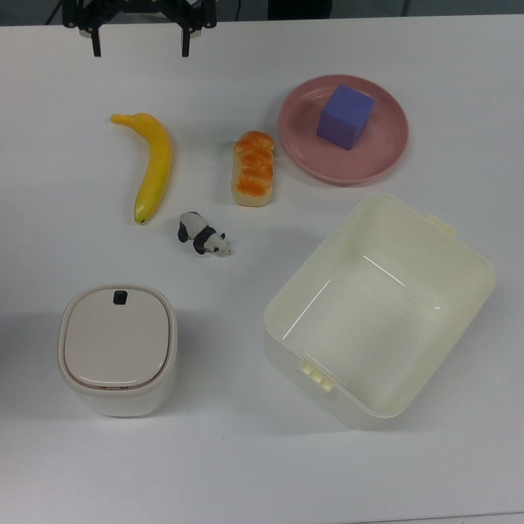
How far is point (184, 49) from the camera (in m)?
0.684
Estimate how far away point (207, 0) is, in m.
0.622
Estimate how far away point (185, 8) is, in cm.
65.5
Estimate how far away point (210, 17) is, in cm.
64.3
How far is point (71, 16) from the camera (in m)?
0.627
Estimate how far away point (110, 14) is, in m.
0.622
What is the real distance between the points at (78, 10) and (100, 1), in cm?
2.6
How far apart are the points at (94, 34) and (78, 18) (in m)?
0.022
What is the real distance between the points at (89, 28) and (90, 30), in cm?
0.2
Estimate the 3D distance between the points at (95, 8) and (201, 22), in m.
0.105
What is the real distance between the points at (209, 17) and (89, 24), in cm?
11.9
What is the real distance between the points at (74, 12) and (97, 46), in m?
0.051
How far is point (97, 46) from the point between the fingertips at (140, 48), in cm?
4.9
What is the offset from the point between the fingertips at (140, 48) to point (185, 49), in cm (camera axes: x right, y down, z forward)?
4.9, 0.4, -0.8
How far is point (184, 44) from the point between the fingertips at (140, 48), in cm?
5.0
